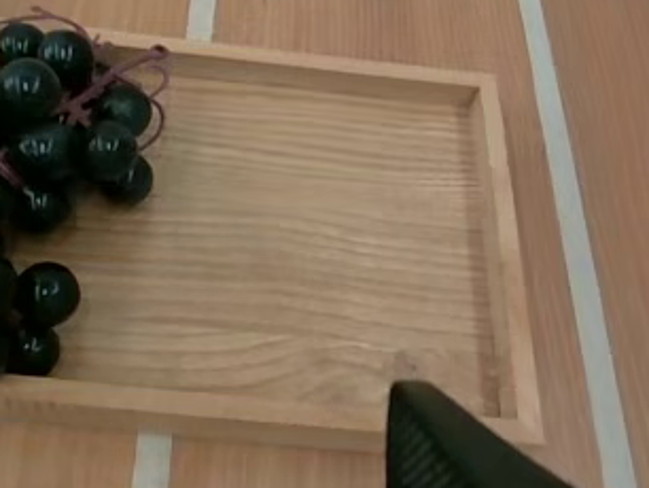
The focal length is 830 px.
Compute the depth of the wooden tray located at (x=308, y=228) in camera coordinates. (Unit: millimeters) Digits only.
322
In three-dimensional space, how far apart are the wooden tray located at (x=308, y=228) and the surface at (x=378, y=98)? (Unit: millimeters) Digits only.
74
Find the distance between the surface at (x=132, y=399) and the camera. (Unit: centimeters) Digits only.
26
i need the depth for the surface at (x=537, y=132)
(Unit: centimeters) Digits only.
38
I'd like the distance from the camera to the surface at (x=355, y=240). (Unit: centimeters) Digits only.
32
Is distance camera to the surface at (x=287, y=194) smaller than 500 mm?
Yep
